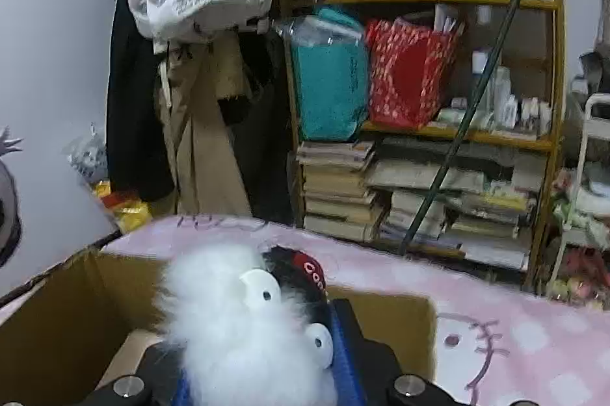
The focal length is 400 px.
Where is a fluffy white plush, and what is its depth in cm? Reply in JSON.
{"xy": [254, 358], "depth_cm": 8.5}
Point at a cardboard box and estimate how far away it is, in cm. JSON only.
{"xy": [51, 352], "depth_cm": 24.6}
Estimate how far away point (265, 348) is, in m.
0.086
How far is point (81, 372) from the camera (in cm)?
27.4
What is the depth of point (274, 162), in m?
1.201
